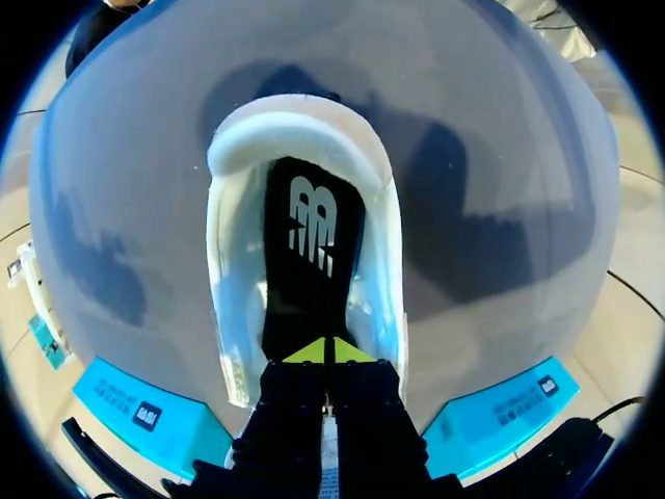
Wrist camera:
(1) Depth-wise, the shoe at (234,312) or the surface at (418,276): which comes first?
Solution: the shoe at (234,312)
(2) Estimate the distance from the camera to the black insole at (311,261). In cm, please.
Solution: 13 centimeters
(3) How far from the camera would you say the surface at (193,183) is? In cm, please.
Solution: 15 centimeters
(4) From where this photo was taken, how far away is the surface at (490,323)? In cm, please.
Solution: 21 centimeters
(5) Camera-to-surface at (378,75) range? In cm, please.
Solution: 13 centimeters
